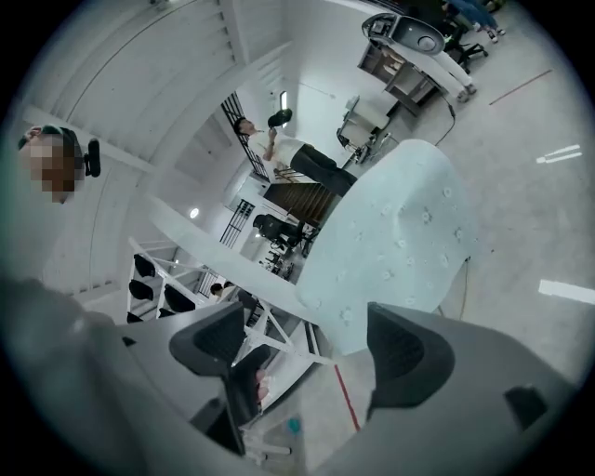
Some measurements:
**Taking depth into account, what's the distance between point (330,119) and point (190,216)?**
7.10 m

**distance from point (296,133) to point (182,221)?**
4.50 m

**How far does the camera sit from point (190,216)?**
5.81 m

